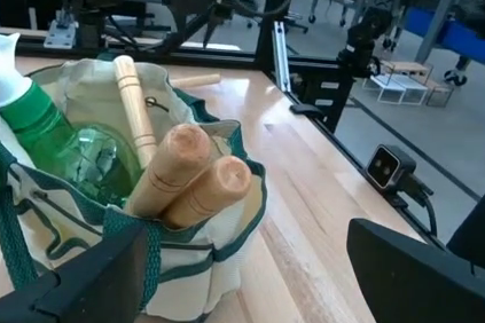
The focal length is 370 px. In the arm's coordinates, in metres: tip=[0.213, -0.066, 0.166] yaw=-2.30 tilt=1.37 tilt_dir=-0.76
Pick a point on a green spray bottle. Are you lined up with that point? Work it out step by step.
Green spray bottle: at (13, 103)
Where the gripper would land if it went straight down: below the image
Error right in the image ≈ -0.118 m
Error up in the image ≈ 0.112 m
Image right, in the arm's axes = (cos(yaw), sin(yaw)) = (cos(-2.30), sin(-2.30)) = (-0.666, -0.746)
Image up, in the arm's axes = (-sin(yaw), cos(yaw)) = (0.746, -0.666)
Move = error right × image right + error up × image up = -0.118 × (-0.666, -0.746) + 0.112 × (0.746, -0.666) = (0.162, 0.013) m
Target = tip + move = (0.213, -0.066) + (0.162, 0.013) = (0.375, -0.053) m
Length of the move = √(0.162² + 0.013²) = 0.163 m
Lined up (within 0.02 m)? 0.163 ≥ 0.02, so no
